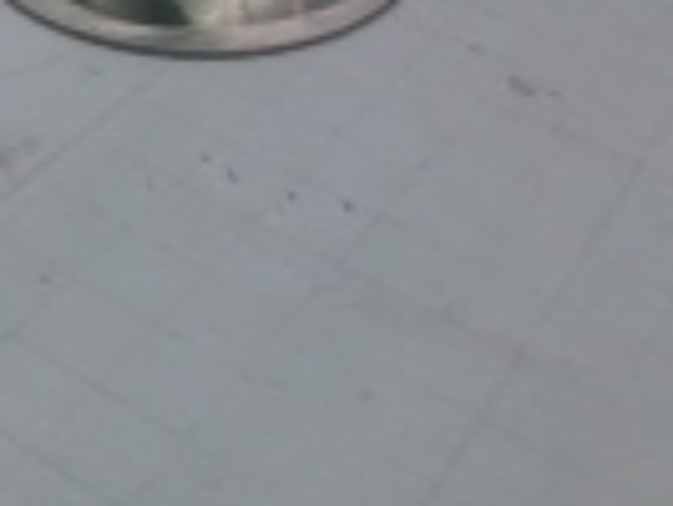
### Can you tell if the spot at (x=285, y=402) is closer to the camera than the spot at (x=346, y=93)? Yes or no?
Yes.

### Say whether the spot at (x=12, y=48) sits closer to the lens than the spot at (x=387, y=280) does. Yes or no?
No.

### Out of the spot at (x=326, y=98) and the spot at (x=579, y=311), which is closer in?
The spot at (x=579, y=311).

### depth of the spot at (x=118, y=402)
Roughly 0.229 metres.

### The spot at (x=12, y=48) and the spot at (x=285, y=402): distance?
Roughly 0.141 metres.

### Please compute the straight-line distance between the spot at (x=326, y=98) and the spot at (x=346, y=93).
Roughly 0.006 metres.

